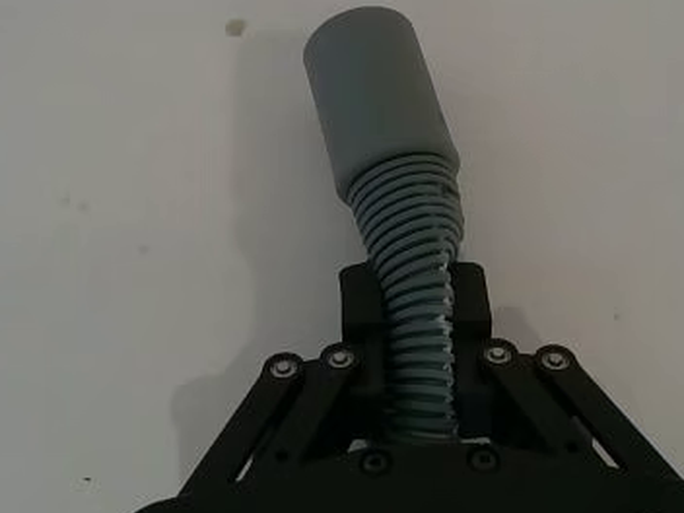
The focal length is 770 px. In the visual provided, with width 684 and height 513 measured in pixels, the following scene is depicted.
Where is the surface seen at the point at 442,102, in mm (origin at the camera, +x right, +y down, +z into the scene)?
(26, -40, 193)

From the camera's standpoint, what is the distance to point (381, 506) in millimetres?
112

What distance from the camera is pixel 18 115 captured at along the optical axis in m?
0.206

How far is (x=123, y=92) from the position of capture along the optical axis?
20.6cm

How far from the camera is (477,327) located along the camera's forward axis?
158 mm

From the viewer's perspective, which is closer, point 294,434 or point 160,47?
point 294,434

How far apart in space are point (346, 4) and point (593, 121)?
0.073 metres

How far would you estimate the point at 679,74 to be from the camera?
188 millimetres

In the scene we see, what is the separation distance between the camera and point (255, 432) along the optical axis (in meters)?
0.143

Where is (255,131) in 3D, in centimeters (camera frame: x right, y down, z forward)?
(-2.2, -3.3, 19.8)

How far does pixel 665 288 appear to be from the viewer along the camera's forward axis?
0.568 feet

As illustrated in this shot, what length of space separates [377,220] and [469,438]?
4.9 cm

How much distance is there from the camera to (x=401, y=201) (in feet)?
0.544

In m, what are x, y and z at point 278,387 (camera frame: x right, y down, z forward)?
(-0.012, 0.025, 0.150)

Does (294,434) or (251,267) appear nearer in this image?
(294,434)

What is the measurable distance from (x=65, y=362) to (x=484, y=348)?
10.0cm

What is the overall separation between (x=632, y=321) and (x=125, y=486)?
11.9cm

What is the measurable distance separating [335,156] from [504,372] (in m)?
0.061

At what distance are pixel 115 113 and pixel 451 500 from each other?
0.460 feet

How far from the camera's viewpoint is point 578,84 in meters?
0.191

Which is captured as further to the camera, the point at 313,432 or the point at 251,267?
the point at 251,267
